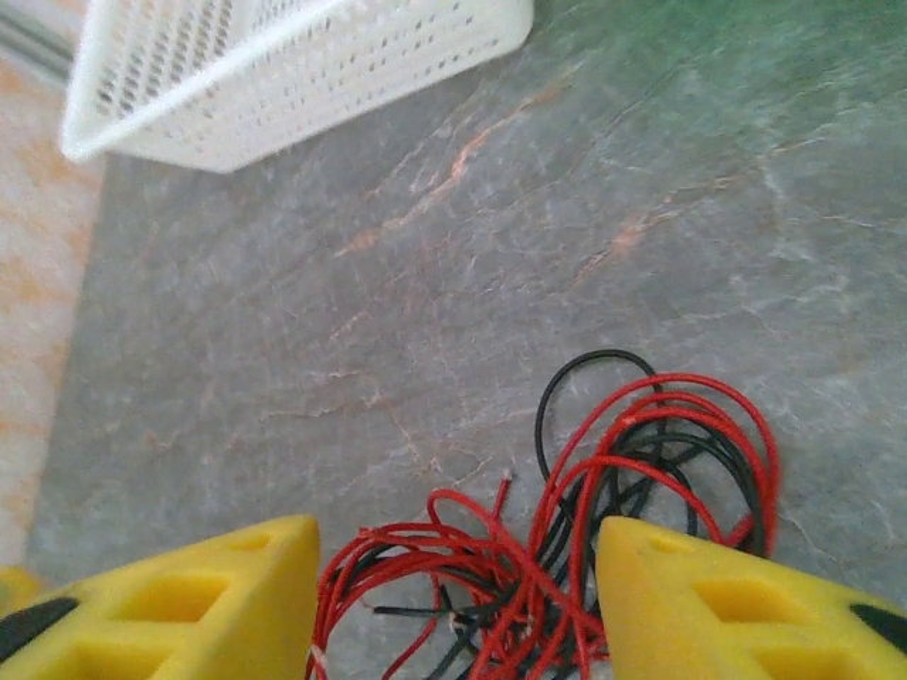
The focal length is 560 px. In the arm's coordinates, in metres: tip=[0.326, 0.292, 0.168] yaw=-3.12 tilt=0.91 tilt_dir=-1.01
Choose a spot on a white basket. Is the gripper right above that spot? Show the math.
White basket: at (193, 84)
Where the gripper would land: (676, 520)
Error right in the picture ≈ -0.190 m
Error up in the picture ≈ 0.216 m
Picture right, in the arm's axes = (cos(yaw), sin(yaw)) = (cos(-3.12), sin(-3.12)) = (-1.000, -0.022)
Picture up, in the arm's axes = (-sin(yaw), cos(yaw)) = (0.022, -1.000)
Move = error right × picture right + error up × picture up = -0.190 × (-1.000, -0.022) + 0.216 × (0.022, -1.000) = (0.195, -0.212) m
Target = tip + move = (0.326, 0.292) + (0.195, -0.212) = (0.521, 0.080) m
Distance to move = √(0.195² + (-0.212)²) = 0.288 m
Lined up (within 0.02 m)? 0.288 ≥ 0.02, so no
